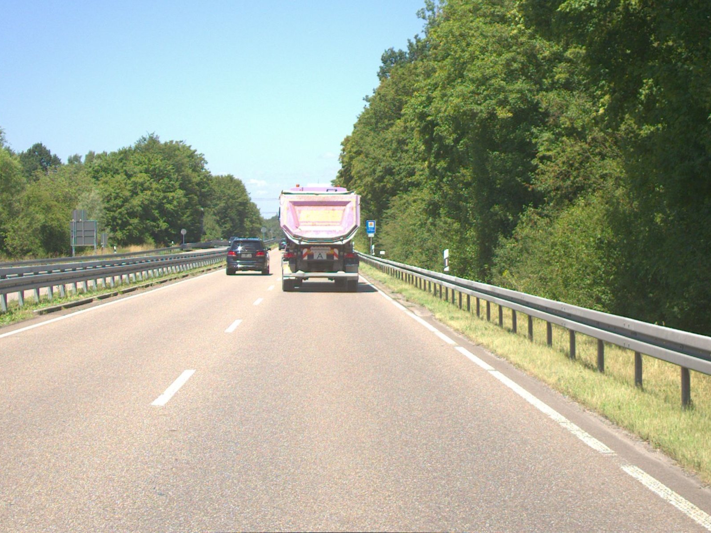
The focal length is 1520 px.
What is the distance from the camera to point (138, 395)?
1543cm

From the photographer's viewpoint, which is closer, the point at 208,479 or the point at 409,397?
the point at 208,479

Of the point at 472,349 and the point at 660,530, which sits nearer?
the point at 660,530

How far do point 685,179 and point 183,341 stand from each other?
8313mm

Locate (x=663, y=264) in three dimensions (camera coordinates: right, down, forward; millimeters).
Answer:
(5549, -42, 27545)

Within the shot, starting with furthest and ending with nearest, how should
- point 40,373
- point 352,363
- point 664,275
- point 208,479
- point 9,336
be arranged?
point 664,275, point 9,336, point 352,363, point 40,373, point 208,479

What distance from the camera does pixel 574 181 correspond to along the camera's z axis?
4502cm

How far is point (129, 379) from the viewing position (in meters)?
17.3

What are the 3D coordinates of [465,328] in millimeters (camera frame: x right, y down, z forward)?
(1982, 1106, 27386)

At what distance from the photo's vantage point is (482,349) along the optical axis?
22.2m

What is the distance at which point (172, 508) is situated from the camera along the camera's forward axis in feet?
29.2

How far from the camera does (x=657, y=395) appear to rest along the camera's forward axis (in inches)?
569

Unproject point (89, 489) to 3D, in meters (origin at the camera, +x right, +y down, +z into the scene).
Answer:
(-1.68, 1.40, 9.56)

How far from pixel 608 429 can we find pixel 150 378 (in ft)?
20.6

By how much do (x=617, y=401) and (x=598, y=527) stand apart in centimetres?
563

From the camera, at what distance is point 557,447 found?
11793mm

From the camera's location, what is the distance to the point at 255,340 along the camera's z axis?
23961 millimetres

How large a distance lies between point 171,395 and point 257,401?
1.04m

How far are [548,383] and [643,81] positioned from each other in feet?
36.2

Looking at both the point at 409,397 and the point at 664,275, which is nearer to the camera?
the point at 409,397

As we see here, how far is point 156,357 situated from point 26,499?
11.2 metres

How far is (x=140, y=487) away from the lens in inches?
379

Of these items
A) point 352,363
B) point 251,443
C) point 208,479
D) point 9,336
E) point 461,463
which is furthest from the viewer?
point 9,336
